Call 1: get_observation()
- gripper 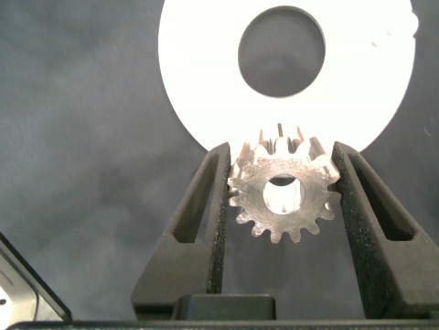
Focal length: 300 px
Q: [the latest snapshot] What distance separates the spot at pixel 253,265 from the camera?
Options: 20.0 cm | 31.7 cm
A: 20.0 cm
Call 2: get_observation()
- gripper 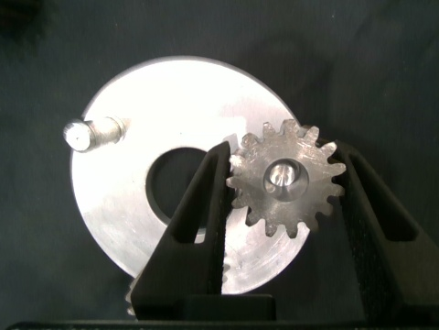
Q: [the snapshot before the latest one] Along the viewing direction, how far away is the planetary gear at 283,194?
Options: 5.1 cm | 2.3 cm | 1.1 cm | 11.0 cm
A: 11.0 cm
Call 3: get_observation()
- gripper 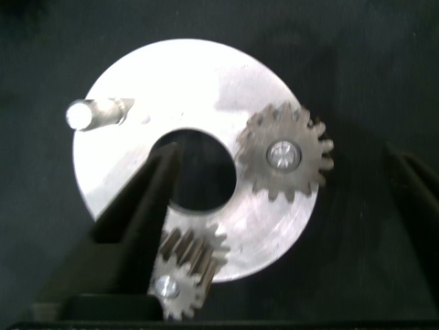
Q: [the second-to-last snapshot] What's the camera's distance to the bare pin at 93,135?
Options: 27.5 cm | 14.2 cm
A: 14.2 cm
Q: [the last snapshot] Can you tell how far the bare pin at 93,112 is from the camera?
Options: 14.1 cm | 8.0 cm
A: 14.1 cm
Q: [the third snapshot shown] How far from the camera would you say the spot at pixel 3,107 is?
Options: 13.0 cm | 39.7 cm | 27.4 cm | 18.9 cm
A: 18.9 cm
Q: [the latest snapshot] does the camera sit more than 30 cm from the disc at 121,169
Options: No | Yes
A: No
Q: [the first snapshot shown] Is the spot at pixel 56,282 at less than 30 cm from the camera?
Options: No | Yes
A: Yes
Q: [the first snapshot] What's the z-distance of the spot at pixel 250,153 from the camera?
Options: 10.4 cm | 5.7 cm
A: 10.4 cm
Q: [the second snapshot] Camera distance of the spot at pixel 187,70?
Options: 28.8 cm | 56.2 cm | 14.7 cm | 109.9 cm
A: 14.7 cm
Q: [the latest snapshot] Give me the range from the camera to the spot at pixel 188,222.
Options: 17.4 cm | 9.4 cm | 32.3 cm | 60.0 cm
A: 17.4 cm
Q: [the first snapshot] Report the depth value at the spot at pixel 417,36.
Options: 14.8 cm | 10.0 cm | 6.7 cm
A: 14.8 cm
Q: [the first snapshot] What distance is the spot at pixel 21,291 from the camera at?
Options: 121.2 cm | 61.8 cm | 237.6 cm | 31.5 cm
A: 31.5 cm
